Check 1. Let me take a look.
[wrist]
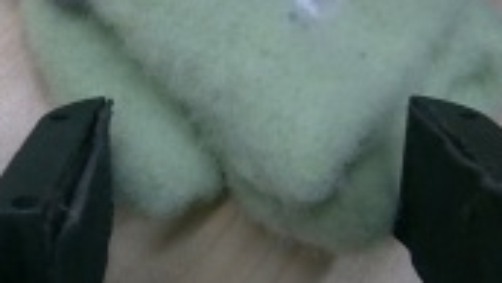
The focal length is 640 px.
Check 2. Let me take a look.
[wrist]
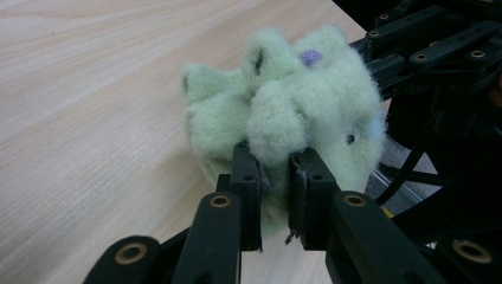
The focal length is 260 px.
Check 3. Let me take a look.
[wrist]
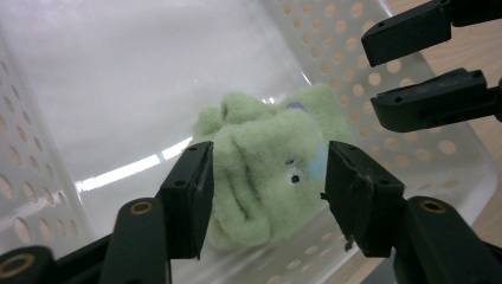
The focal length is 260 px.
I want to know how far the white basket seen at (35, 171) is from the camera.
11.5 centimeters
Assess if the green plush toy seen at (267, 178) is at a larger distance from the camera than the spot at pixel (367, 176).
yes
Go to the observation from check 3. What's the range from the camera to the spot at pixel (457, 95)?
10.2 centimeters
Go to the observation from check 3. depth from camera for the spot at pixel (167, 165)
16.5 centimeters
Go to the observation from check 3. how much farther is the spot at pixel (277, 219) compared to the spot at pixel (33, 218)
3.6 centimeters
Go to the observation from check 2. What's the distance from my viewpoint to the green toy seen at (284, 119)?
7.6 centimeters
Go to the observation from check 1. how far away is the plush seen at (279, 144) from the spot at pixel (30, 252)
4.3 centimeters
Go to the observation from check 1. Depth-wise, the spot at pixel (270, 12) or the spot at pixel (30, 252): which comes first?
the spot at pixel (30, 252)
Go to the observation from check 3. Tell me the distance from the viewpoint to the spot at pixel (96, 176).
14.9 centimeters
